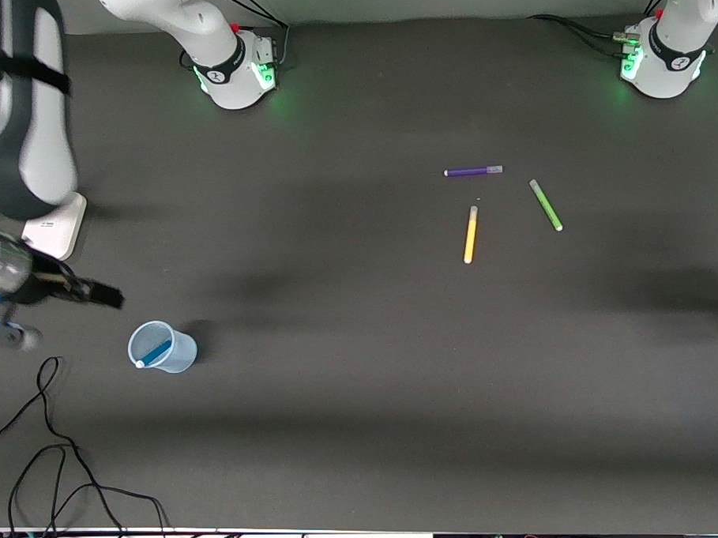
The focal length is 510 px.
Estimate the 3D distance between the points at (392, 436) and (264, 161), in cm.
69.0
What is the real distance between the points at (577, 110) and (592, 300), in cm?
46.6
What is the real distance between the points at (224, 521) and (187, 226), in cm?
62.0
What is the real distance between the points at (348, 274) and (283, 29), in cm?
70.0
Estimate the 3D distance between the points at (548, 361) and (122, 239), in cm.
97.1
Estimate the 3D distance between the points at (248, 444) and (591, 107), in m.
1.049
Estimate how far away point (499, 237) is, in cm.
112.1
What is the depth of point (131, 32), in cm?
137.2
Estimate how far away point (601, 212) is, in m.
1.131
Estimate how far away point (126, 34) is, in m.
1.368
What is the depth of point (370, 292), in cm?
109.2
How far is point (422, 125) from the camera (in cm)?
121.9
